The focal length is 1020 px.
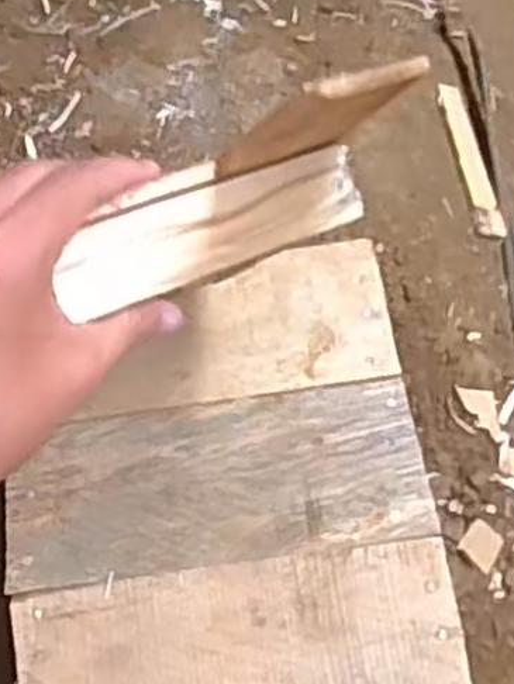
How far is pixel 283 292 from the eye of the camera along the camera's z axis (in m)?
0.61

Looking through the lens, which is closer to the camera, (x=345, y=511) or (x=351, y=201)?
(x=351, y=201)

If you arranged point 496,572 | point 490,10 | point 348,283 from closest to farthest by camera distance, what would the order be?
1. point 490,10
2. point 348,283
3. point 496,572

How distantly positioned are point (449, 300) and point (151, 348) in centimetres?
23.9

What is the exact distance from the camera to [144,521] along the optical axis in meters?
0.56

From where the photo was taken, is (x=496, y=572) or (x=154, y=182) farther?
(x=496, y=572)

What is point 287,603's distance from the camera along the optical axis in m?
0.55

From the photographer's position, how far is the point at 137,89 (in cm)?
74.9

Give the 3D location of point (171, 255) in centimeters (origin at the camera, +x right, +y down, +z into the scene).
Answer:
(-3.3, -3.4, 39.3)

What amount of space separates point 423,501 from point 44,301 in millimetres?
296

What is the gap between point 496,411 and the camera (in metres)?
0.71

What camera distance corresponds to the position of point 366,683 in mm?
530

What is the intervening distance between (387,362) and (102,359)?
257mm

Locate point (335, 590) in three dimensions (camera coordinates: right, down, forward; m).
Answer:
(0.042, 0.133, 0.550)

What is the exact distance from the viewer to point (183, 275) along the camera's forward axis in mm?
395

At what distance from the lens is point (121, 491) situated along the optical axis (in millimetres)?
560

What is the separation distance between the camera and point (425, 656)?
535mm

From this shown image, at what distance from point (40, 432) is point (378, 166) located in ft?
1.54

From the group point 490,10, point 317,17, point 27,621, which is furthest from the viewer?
point 317,17

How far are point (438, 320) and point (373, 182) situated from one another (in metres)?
0.12

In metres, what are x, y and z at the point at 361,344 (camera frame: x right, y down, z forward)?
(0.060, 0.001, 0.598)

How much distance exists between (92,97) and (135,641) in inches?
16.17
